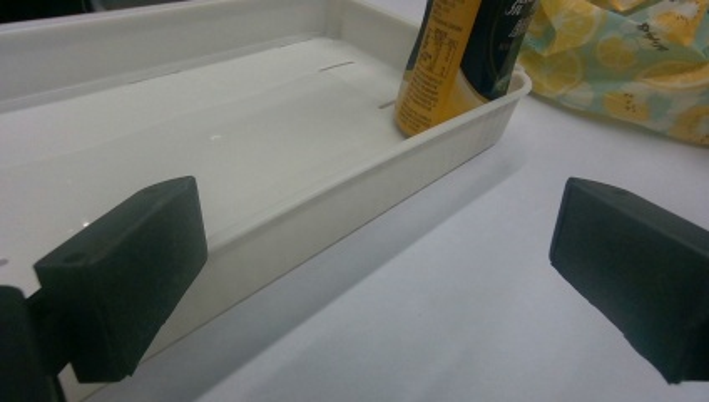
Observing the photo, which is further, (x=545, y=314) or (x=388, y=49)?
(x=388, y=49)

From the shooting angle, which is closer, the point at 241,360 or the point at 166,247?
the point at 166,247

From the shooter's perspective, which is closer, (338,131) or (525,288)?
(525,288)

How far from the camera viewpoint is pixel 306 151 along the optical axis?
0.202 m

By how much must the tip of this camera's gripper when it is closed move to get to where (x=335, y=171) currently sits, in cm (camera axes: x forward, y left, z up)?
(8.5, 1.5, 1.1)

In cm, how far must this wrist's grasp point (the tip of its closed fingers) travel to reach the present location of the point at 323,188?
2.7

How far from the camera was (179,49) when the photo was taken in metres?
0.252

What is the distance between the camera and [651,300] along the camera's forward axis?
0.217 feet

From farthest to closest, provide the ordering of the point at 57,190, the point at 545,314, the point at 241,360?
the point at 57,190 > the point at 545,314 > the point at 241,360

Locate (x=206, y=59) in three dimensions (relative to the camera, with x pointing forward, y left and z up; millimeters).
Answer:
(266, 109, 104)

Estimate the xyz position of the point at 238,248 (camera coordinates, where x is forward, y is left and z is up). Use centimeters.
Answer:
(11.5, 3.7, -1.5)

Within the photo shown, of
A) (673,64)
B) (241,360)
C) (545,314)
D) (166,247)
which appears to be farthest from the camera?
(673,64)

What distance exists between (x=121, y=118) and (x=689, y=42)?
35.0cm

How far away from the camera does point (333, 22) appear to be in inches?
12.19

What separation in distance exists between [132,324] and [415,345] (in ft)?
0.305

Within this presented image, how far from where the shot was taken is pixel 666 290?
0.208 ft

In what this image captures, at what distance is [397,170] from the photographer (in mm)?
156

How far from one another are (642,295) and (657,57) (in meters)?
0.241

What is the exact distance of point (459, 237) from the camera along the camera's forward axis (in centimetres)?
16.6

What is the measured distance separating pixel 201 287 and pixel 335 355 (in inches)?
1.94

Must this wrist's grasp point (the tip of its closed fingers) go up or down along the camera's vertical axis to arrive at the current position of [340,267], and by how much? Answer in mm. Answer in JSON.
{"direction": "down", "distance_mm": 32}

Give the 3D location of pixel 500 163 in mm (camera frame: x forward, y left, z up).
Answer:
(211, -85, 22)

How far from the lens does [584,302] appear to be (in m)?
0.146

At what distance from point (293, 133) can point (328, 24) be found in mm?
150

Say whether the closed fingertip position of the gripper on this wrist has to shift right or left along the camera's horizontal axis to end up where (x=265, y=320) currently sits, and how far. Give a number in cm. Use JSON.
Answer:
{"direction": "left", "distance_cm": 3.6}

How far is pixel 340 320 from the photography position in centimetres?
13.1

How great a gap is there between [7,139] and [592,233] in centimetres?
25.8
